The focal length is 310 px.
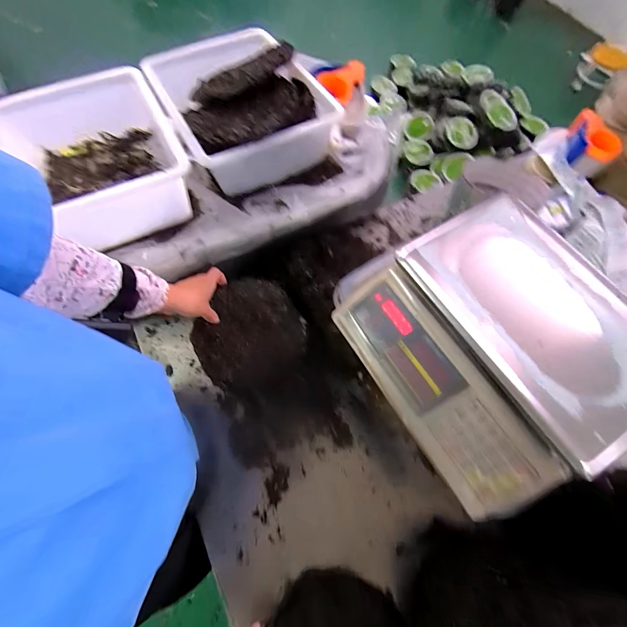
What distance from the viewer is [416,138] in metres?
1.781

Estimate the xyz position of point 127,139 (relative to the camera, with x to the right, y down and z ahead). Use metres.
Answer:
(-0.404, -0.378, 0.676)

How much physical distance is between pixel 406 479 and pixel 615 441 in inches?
12.84

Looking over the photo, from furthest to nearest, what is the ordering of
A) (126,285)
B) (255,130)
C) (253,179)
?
(253,179), (255,130), (126,285)

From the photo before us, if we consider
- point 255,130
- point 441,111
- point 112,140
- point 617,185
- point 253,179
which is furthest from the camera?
point 441,111

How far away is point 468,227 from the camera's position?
452 millimetres

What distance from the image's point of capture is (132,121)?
66.9 centimetres

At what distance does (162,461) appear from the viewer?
26.8 cm

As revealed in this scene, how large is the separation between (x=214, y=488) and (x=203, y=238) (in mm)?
455

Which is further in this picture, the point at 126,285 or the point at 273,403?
the point at 273,403

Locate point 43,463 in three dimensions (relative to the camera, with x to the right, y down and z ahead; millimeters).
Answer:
(-157, 87, 180)

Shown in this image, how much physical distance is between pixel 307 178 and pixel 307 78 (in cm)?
18.4

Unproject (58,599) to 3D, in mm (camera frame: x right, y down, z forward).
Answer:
(-140, 156, 170)

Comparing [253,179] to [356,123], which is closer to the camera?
[253,179]

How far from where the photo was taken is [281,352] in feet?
1.923

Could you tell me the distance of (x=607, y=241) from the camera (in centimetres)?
77.6

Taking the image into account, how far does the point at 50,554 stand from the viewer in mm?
170

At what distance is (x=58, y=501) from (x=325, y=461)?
46.8 centimetres

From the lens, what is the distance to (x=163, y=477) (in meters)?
0.269

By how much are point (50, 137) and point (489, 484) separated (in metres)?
0.973

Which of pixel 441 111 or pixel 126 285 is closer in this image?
pixel 126 285

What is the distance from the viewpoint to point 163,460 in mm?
270

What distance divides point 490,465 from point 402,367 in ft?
0.504
